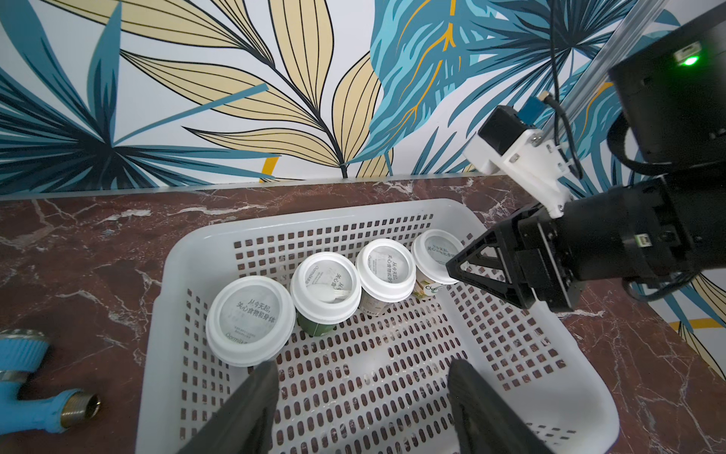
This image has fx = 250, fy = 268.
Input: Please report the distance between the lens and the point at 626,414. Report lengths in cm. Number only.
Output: 33.5
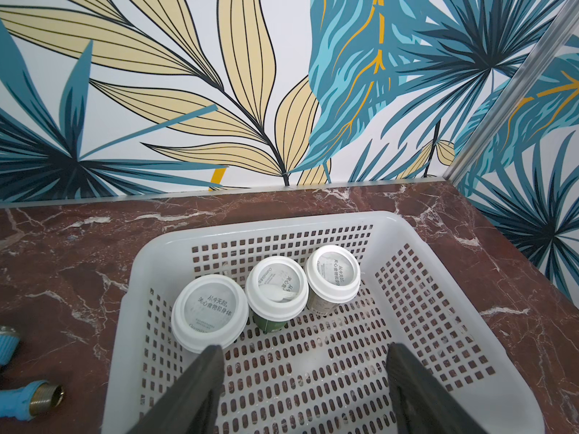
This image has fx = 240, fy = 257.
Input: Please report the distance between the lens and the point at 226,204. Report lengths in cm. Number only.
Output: 45.7
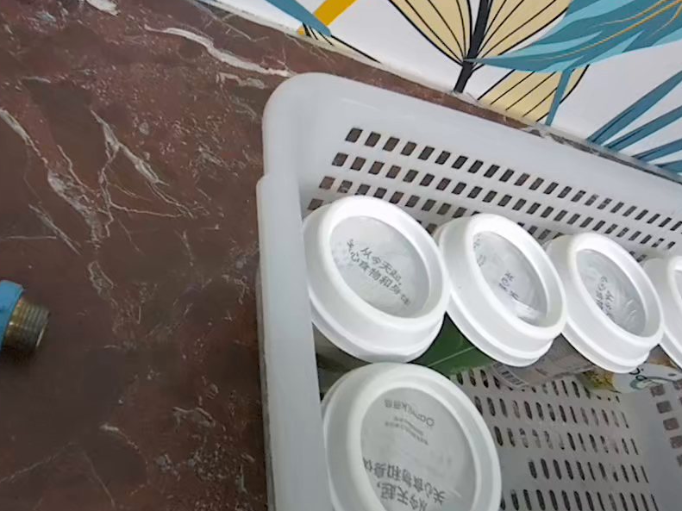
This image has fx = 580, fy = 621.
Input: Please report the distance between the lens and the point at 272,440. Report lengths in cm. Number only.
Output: 16.8
